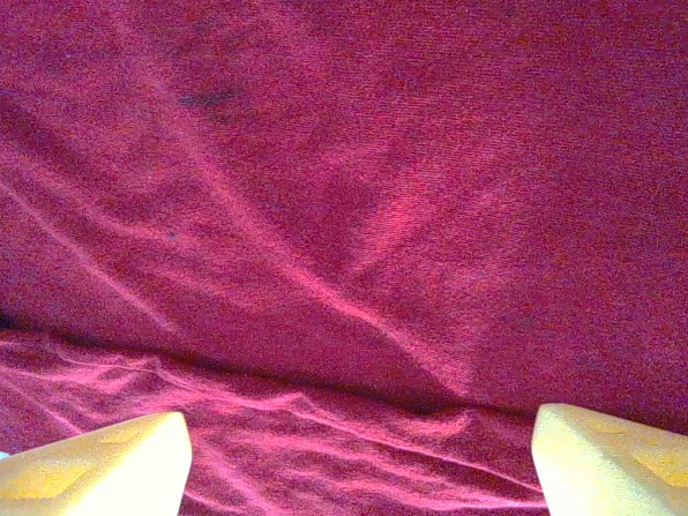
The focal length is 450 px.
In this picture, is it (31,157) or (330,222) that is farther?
(31,157)

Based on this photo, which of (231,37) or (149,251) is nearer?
(231,37)

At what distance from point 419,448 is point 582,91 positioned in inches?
5.10

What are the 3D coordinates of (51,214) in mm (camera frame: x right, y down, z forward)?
(-123, -18, 190)

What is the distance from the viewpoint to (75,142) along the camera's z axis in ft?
0.548

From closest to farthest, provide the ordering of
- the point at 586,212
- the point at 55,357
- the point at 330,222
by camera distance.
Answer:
the point at 586,212
the point at 330,222
the point at 55,357

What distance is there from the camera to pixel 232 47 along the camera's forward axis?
13.0 centimetres

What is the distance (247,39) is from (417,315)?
9.8cm

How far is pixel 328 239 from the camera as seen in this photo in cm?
14.6

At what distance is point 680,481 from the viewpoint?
0.227ft

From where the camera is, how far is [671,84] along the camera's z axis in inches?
3.79

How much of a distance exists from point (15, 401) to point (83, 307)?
0.125 m

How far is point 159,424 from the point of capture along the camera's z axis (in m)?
0.085

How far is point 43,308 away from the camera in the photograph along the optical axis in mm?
224

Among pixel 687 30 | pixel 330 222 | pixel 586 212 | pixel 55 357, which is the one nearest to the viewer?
pixel 687 30

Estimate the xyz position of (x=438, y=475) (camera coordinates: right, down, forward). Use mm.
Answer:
(36, 83, 172)

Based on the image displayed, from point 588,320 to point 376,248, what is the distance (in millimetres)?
64

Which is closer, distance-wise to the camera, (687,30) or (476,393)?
(687,30)

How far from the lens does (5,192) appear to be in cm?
19.4

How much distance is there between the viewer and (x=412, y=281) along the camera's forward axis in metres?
0.142

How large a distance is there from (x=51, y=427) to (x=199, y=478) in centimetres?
10.7

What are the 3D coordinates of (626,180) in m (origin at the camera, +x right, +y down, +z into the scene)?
(0.069, -0.019, 0.107)

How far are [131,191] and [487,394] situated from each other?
0.482ft
